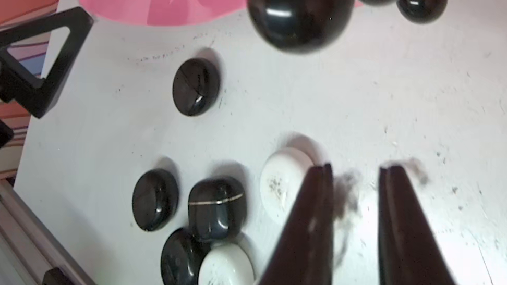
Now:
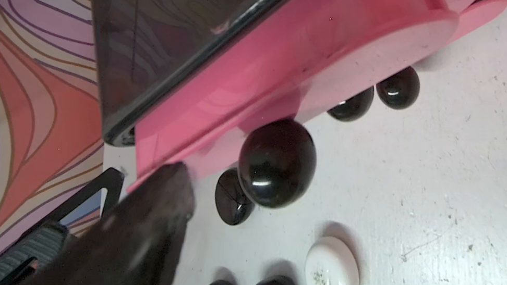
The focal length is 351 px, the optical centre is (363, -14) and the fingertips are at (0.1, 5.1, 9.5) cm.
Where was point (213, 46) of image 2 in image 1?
out of view
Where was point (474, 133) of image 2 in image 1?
[490, 72]
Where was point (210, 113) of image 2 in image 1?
out of view
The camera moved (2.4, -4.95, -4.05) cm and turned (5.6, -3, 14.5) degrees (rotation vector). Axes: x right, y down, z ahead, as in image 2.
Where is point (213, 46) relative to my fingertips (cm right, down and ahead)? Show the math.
Match in image 1: out of view, so can't triangulate
Estimated depth: about 12.7 cm
Right of the camera: about -5.4 cm
Down from the camera: about 2.0 cm
From the fingertips = (right, down, depth) - fingertips = (-5.4, 2.0, 12.7) - (0.1, 5.1, 9.5) = (-5.5, -3.1, 3.2) cm
Would the fingertips close on that exact spot? no
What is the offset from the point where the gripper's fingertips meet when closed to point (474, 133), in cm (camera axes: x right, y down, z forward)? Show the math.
Match in image 1: (490, 72)
Lens distortion: small
With the camera's turn undone = (490, 72) rotated by (-5.6, 3, -14.5) degrees = (537, 72)
Disparity in x = 537 - 474 = 63 px
Pixels from centre = 537 - 363 = 174 px
Depth = (focal length * move right - pixels from centre * move ahead) / disparity = (351 * 2.4 - 174 * (-4.05)) / 63 = (842.4 - (-704.7)) / 63 = 1547.1 / 63 = 24.6 cm
Right of the camera: about 7.8 cm
Down from the camera: about 9.6 cm
From the fingertips = (right, down, depth) - fingertips = (7.8, 9.6, 24.6) - (0.1, 5.1, 9.5) = (7.7, 4.5, 15.1) cm
Would the fingertips close on that exact spot? no
